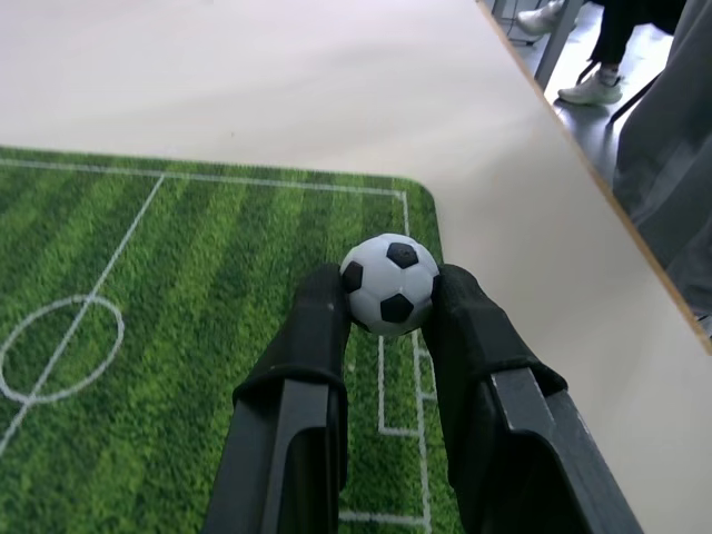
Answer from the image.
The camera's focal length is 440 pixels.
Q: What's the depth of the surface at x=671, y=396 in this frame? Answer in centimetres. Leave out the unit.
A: 13.3
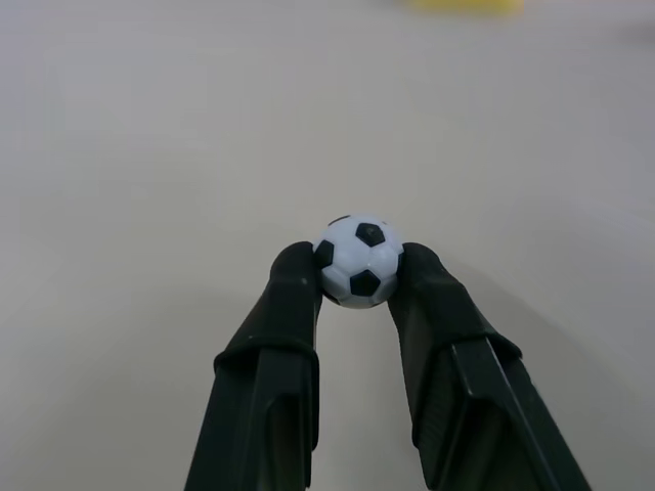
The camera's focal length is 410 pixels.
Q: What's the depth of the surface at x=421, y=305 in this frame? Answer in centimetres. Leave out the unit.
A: 7.3
